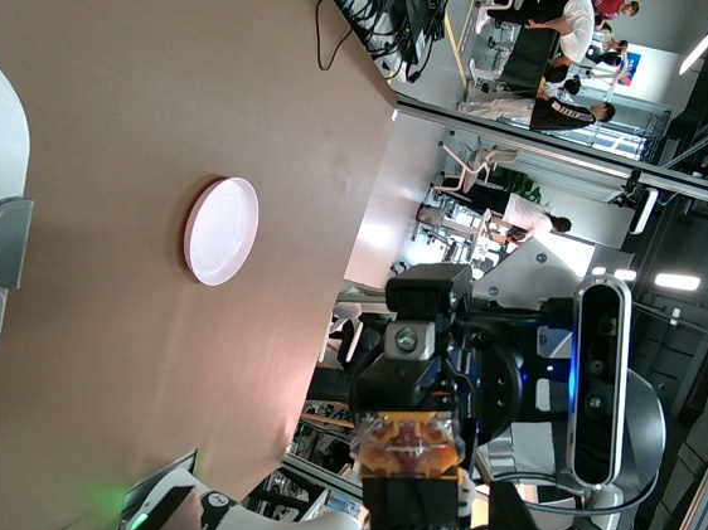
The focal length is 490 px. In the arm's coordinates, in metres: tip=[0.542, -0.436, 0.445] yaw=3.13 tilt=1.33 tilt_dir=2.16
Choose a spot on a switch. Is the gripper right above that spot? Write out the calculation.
Switch: pixel (406, 472)
Spot straight below the gripper: (347, 492)
Offset right in the image ~ 0.012 m
Offset up in the image ~ 0.009 m
Image right, in the arm's axes = (cos(yaw), sin(yaw)) = (cos(3.13), sin(3.13)) = (-1.000, 0.012)
Image up, in the arm's axes = (-sin(yaw), cos(yaw)) = (-0.012, -1.000)
Move = offset right * image right + offset up * image up = 0.012 * (-1.000, 0.012) + 0.009 * (-0.012, -1.000) = (-0.012, -0.009) m
Goal = tip + move = (0.542, -0.436) + (-0.012, -0.009) = (0.530, -0.445) m
Distance to move = sqrt((-0.012)**2 + (-0.009)**2) = 0.015 m
Lined up (within 0.02 m)? 0.015 < 0.02, so yes
